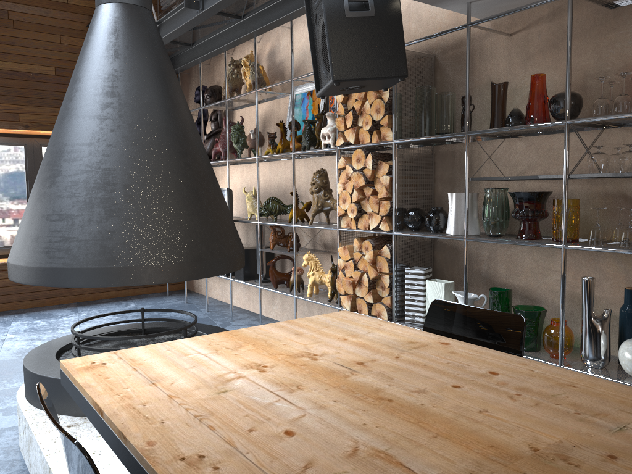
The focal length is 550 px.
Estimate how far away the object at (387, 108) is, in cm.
354.8
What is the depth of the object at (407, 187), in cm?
356.3
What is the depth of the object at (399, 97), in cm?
351.3
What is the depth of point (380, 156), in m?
3.59
